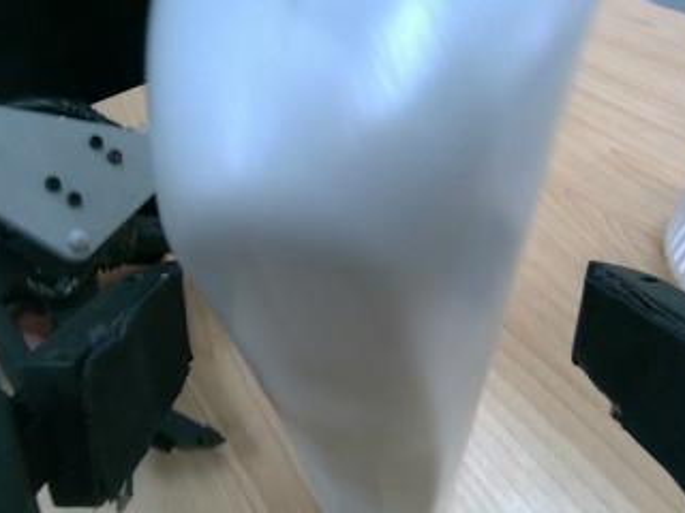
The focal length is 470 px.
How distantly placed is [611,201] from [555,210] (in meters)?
0.035

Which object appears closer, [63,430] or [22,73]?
[63,430]

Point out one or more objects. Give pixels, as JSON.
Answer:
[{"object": "bottle", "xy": [358, 266]}]

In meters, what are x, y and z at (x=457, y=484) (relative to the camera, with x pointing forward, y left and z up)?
(0.193, -0.048, -0.095)

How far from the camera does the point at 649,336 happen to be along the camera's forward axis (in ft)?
0.243

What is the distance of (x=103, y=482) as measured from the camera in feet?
0.216

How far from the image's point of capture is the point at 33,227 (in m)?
0.141

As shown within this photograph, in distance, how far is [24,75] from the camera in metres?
0.962

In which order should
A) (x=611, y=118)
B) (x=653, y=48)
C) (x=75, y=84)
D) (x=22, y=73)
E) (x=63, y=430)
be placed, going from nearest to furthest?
(x=63, y=430), (x=611, y=118), (x=653, y=48), (x=22, y=73), (x=75, y=84)

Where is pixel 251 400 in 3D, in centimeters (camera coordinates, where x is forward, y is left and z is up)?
(22.5, 4.4, -7.0)

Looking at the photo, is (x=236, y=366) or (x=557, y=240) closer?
(x=236, y=366)

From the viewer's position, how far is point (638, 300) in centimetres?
7.9

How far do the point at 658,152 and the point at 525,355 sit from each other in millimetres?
189

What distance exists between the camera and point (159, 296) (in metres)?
0.083

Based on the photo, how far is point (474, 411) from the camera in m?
0.210

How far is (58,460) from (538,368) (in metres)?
0.207

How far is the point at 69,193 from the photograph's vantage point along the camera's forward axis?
0.150 m
